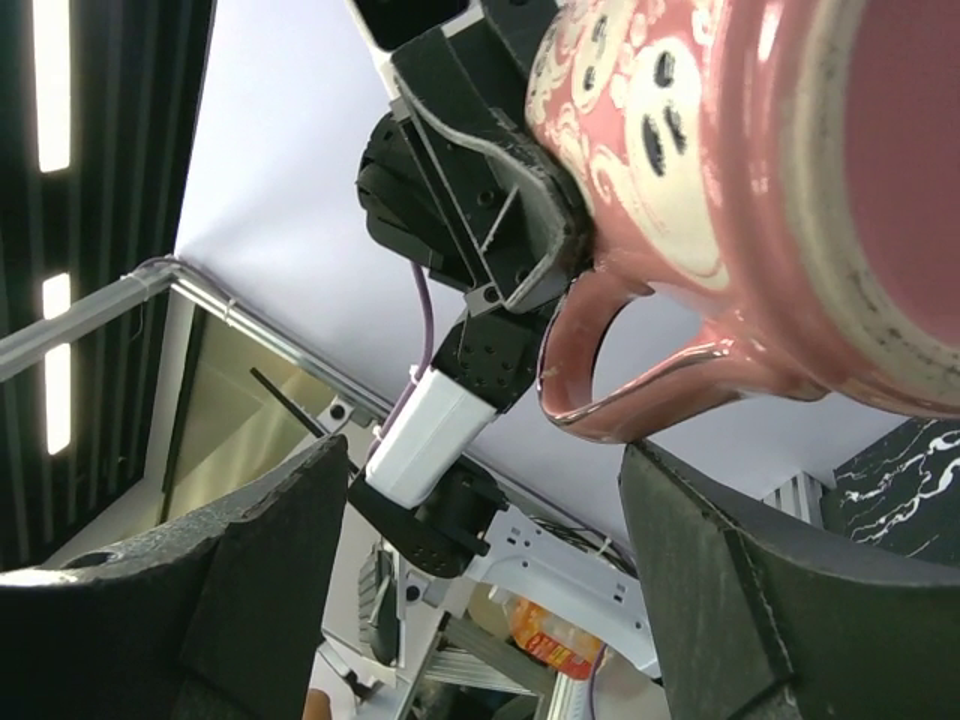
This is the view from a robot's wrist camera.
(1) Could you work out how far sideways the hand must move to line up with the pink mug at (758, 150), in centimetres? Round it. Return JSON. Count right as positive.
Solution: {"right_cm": 3}
